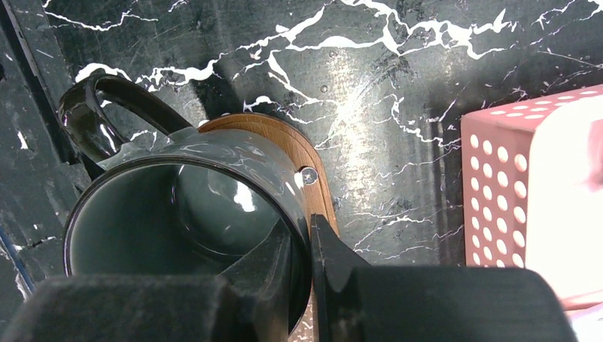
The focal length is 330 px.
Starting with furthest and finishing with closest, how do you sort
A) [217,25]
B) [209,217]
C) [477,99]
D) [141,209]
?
1. [477,99]
2. [217,25]
3. [209,217]
4. [141,209]

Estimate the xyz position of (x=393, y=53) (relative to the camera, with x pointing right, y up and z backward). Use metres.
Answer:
(0.059, 0.076, -0.211)

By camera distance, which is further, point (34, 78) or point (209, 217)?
point (34, 78)

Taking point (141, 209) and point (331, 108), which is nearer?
point (141, 209)

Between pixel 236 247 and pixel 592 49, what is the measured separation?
26.5 cm

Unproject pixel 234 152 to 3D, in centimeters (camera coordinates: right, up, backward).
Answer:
(-2.7, 0.7, -13.1)

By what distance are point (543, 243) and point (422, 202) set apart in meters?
0.111

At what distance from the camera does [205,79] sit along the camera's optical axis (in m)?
0.211

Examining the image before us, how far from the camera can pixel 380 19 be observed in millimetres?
205

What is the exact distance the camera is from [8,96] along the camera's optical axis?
0.213 metres

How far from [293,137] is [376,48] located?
8.0cm

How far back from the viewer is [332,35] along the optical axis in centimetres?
20.6

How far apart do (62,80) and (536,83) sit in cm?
31.4

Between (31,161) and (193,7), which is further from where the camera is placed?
(31,161)

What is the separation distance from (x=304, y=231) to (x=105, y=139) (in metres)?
0.078

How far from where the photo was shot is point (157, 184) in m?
0.158

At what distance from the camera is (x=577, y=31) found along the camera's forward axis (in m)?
0.212

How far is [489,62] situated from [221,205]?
195 millimetres

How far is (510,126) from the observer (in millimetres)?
163

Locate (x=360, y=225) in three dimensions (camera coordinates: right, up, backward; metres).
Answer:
(0.045, -0.042, -0.247)

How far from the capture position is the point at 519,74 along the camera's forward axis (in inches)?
8.59

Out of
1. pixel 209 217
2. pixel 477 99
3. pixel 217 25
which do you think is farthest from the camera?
pixel 477 99

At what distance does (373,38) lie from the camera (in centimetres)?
20.8
